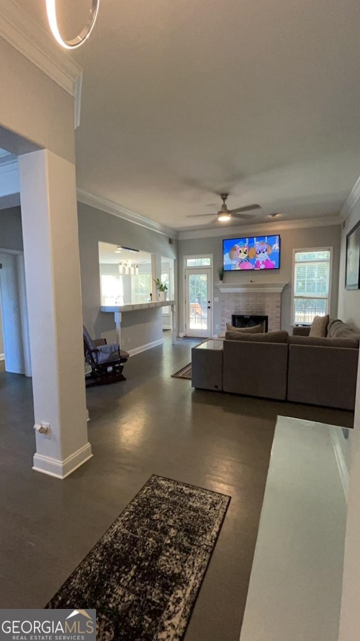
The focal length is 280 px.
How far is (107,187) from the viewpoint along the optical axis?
4227mm

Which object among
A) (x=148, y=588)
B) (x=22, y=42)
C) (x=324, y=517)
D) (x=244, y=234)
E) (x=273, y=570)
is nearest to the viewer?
(x=273, y=570)

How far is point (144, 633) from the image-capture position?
45.2 inches

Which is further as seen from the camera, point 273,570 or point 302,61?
point 302,61

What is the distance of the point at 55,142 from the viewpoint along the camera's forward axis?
193 centimetres

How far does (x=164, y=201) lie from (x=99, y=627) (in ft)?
16.6

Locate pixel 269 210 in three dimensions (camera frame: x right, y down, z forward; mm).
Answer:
(1812, -2224, 5699)

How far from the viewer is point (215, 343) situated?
4.15 meters

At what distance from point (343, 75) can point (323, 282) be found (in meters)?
4.94

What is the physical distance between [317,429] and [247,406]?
164 centimetres

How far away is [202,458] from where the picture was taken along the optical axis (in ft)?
7.65

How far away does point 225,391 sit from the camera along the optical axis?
371 centimetres

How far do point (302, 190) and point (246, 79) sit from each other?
289 centimetres

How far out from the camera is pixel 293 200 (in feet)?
16.5

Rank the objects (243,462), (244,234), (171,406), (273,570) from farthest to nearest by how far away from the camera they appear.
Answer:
(244,234)
(171,406)
(243,462)
(273,570)

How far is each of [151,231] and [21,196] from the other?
15.5 ft

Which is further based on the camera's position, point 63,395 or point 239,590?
point 63,395

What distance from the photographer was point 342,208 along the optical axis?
5.57 meters

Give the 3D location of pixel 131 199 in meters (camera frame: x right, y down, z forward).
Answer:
(-0.83, -2.08, 4.80)

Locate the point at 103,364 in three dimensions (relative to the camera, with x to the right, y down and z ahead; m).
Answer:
(-1.12, 0.64, 4.09)

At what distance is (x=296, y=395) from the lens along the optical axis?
3.35 m

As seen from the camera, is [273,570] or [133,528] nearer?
[273,570]

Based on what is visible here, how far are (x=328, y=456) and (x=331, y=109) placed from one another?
8.98 ft
